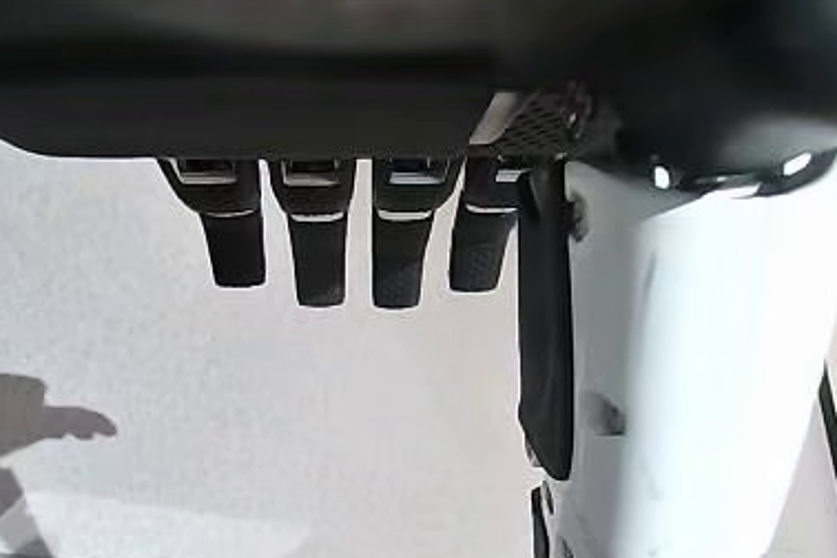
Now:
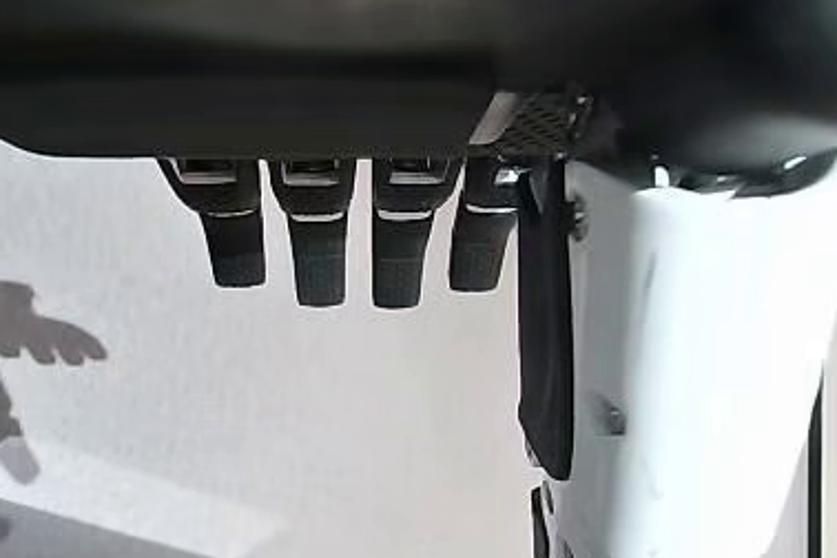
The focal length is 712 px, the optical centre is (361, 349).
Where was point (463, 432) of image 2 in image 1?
[469, 412]
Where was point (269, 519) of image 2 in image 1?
[293, 529]
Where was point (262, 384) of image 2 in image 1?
[262, 400]
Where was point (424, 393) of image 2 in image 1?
[422, 380]
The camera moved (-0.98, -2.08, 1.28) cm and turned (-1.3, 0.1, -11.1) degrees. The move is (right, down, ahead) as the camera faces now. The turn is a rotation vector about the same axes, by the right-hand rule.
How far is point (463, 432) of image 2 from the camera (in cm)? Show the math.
In image 1: (469, 412)
Lens distortion: small
Without the rotation = (469, 412) rotated by (1.3, -0.1, 11.1) degrees = (455, 415)
Disparity in y = 415 - 432 = -17 px
Pixels from centre = 415 - 349 = 66 px
Depth = (focal length * move down - pixels from centre * move ahead) / disparity = (712 * (-2.08) - 66 * 1.28) / (-17) = (-1480.96 - 84.48) / (-17) = -1565.44 / (-17) = 92.1 cm
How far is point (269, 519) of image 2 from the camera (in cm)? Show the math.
In image 1: (293, 529)
Lens distortion: small
Without the rotation = (293, 529) rotated by (1.3, -0.1, 11.1) degrees = (260, 496)
Disparity in y = 496 - 519 = -23 px
Pixels from centre = 496 - 349 = 147 px
Depth = (focal length * move down - pixels from centre * move ahead) / disparity = (712 * (-2.08) - 147 * 1.28) / (-23) = (-1480.96 - 188.16) / (-23) = -1669.12 / (-23) = 72.6 cm
